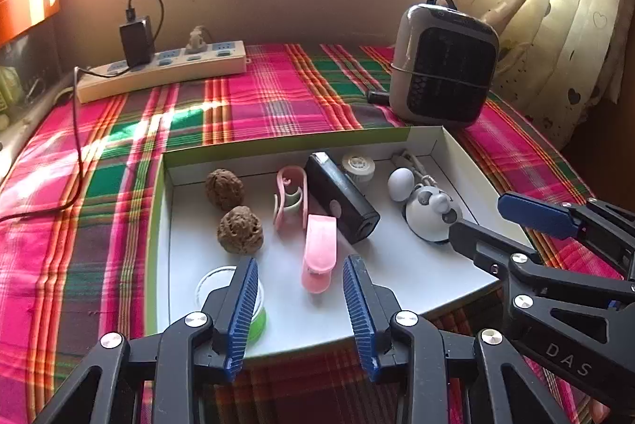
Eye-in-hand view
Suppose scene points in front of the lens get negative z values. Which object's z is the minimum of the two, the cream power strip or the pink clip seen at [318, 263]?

The cream power strip.

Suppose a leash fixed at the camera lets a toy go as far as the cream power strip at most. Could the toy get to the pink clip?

Yes.

